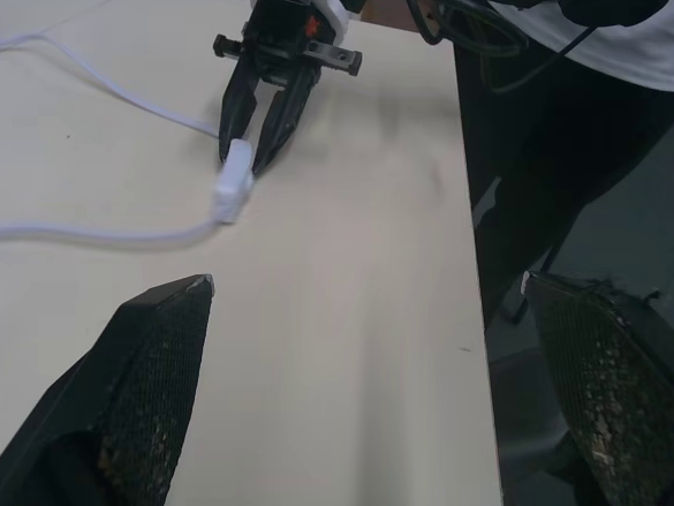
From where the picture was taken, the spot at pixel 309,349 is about 21 cm away.
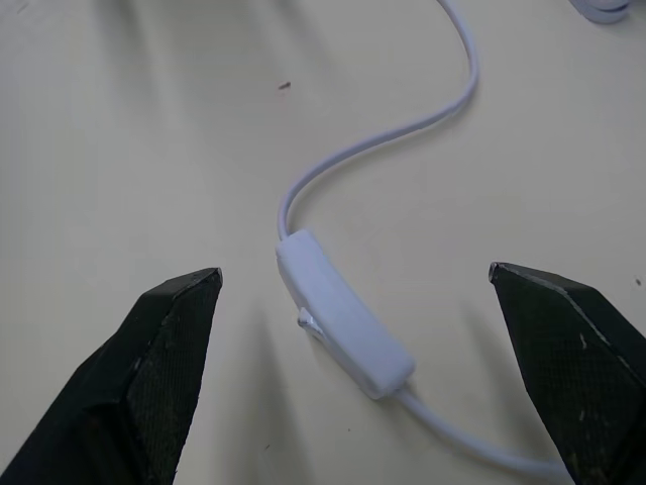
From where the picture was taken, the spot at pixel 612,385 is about 6 cm away.
